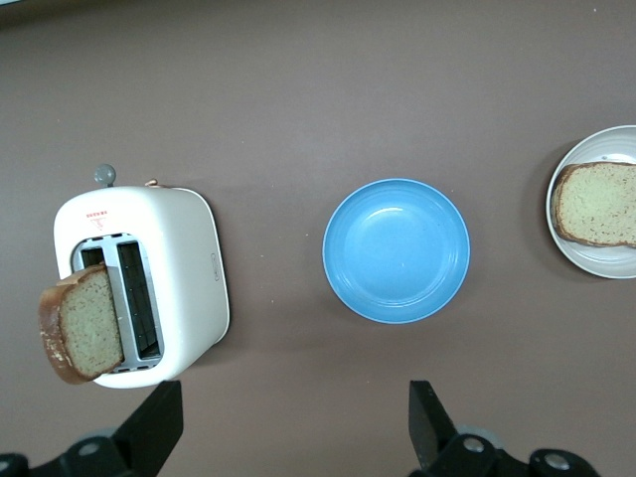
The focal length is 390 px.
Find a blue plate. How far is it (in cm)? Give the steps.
Position in the image: (396, 245)
Edges: (323, 251), (469, 251)
Span in the image = 469 - 323 = 146 px
Physical span: about 19.6 cm
Distance from the camera = focal length * physical span / span in the image = 390 * 19.6 / 146 = 52.4 cm
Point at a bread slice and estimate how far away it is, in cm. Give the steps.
Position in the image: (78, 315)
Edges: (68, 277), (90, 380)
Span in the image = sqrt((90 - 68)^2 + (380 - 277)^2) = 105 px
Physical span: about 10.1 cm
Distance from the camera = focal length * physical span / span in the image = 390 * 10.1 / 105 = 37.5 cm
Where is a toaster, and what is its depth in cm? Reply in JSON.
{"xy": [153, 236], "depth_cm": 40.3}
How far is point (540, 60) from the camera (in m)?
0.507
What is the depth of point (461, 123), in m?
0.521
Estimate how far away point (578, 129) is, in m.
0.511
